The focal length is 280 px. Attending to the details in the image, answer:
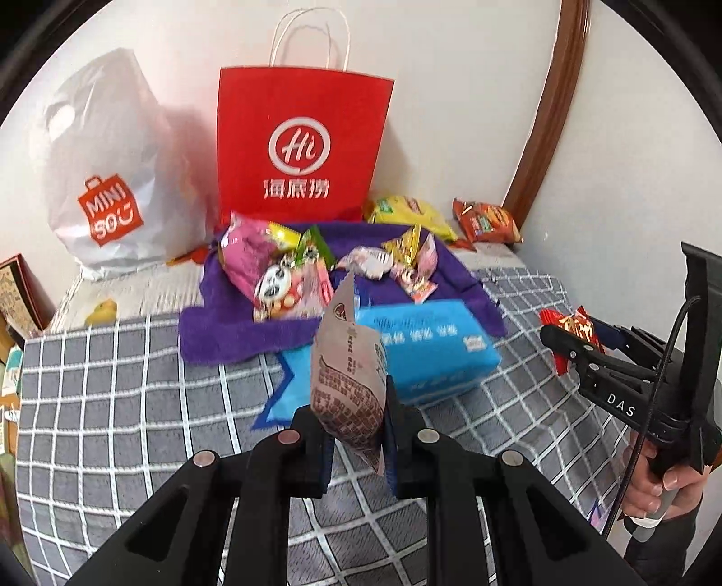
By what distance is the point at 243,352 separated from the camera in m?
0.240

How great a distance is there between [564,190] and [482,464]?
715 millimetres

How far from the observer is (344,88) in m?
0.267

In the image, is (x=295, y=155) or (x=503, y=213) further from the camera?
(x=503, y=213)

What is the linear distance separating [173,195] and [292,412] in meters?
0.306

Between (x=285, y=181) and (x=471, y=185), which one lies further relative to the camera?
(x=471, y=185)

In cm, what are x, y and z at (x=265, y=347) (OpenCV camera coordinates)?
(-8.4, 3.2, 24.7)

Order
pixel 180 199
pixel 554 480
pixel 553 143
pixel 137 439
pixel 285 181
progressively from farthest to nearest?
pixel 553 143 > pixel 285 181 > pixel 180 199 > pixel 554 480 > pixel 137 439

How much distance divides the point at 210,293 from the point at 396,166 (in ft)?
1.391

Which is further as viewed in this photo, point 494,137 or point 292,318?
point 494,137

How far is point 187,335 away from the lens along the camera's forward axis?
0.228 metres

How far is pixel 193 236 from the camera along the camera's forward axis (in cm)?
34.7

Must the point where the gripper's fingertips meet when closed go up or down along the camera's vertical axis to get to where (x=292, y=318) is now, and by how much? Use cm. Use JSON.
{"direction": "up", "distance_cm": 3.0}

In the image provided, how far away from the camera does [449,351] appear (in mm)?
229

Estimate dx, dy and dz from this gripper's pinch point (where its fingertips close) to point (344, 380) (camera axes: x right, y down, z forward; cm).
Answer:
(-0.3, -1.4, -4.6)

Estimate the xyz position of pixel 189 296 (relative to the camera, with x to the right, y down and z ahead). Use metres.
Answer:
(-0.205, -0.020, 0.299)

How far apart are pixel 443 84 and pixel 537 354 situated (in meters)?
0.503

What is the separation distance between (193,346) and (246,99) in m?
0.295

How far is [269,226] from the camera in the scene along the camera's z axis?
0.311 meters

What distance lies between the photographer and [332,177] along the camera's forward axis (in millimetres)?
365

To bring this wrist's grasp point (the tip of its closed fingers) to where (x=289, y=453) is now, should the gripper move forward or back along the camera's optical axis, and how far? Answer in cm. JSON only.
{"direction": "back", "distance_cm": 5.9}

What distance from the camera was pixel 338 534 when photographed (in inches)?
6.02

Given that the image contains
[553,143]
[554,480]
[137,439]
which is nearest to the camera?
[137,439]

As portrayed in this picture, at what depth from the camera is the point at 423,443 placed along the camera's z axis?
0.075 meters

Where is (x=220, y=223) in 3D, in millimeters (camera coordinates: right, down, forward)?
(-224, -148, 403)

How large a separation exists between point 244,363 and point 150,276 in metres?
0.215

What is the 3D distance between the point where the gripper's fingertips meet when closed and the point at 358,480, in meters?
0.113
